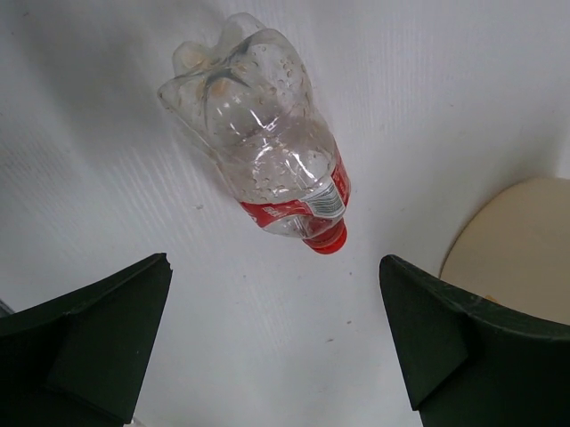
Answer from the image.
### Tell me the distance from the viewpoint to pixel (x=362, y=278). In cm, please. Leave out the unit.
32.7

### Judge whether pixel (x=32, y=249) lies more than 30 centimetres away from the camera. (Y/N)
N

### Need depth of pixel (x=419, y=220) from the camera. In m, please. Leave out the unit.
0.321

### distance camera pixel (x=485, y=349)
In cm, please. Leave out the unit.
6.6

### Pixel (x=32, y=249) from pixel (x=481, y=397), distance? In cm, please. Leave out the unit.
20.3

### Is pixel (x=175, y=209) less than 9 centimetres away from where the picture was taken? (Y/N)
N

